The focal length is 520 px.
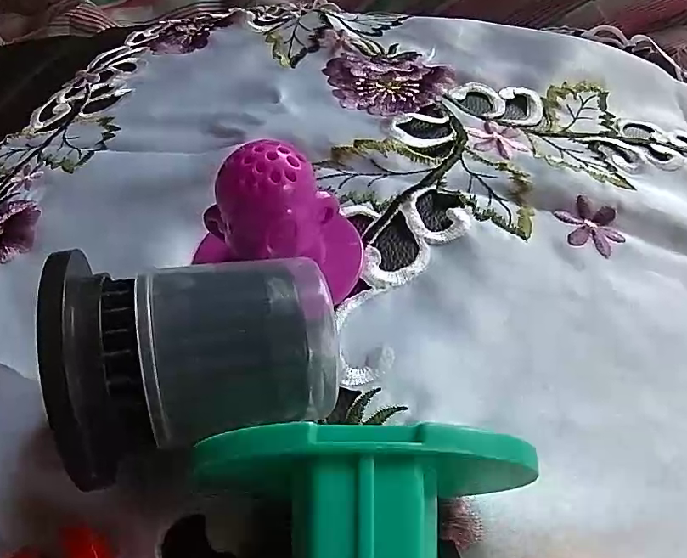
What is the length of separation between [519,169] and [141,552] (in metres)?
0.197

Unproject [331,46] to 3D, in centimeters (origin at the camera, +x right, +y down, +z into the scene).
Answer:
(-0.7, -13.3, 27.4)

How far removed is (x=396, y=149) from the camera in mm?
215

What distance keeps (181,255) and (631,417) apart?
157 mm

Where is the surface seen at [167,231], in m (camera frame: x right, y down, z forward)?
(-0.064, -0.020, 0.185)

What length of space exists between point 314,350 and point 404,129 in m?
0.141

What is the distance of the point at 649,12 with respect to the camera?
318 mm

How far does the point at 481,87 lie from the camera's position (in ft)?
0.829

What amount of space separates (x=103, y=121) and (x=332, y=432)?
0.724 feet

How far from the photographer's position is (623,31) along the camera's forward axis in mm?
326

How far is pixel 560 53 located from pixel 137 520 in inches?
12.33

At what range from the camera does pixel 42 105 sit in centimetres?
26.0

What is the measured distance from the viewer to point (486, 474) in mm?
101

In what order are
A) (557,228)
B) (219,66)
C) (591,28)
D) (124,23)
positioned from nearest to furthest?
(557,228) < (219,66) < (591,28) < (124,23)

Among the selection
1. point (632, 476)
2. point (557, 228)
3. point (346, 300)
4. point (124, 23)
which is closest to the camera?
point (632, 476)

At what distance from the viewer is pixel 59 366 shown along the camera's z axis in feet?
0.305

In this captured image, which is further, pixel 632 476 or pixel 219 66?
pixel 219 66

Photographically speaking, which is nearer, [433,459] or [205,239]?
[433,459]

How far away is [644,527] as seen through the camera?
0.116 metres

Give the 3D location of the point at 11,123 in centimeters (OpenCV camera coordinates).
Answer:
(-19.0, -10.4, 25.4)

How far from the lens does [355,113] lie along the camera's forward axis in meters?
0.233

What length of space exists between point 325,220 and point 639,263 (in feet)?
0.395

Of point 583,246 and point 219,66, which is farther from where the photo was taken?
point 219,66
